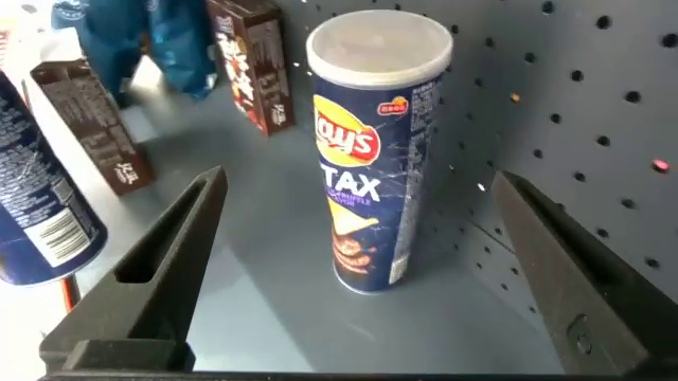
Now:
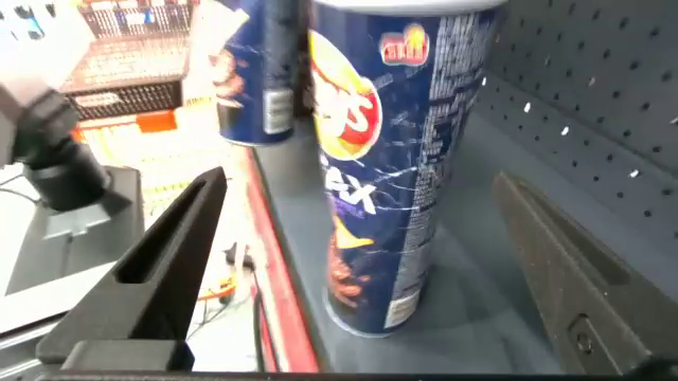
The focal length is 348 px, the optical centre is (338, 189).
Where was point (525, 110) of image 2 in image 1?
hidden
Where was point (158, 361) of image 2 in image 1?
on the gripper
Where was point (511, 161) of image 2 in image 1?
hidden
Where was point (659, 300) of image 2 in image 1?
on the gripper
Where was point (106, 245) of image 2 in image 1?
out of view
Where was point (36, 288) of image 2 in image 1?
out of view
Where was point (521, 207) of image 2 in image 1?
on the gripper
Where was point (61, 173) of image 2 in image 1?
out of view
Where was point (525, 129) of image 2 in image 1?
hidden
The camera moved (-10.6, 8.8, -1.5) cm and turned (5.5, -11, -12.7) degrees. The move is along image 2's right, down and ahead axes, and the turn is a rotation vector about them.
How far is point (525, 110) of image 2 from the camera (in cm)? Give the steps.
Match in image 1: hidden, so can't triangulate
Estimated depth ≈ 39.5 cm
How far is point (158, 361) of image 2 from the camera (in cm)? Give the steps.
Match in image 1: it moves with the camera, so can't triangulate
Estimated depth ≈ 5.8 cm
